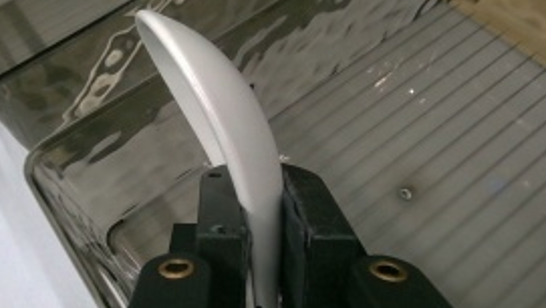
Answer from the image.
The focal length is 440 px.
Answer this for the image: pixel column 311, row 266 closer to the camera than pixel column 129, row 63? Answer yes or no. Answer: Yes.
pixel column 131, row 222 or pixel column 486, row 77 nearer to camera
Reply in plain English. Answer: In this photo, of pixel column 131, row 222 and pixel column 486, row 77, the one closer to the camera is pixel column 131, row 222.
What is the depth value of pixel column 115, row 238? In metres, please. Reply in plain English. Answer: From where the picture was taken, pixel column 115, row 238 is about 0.202 metres away.
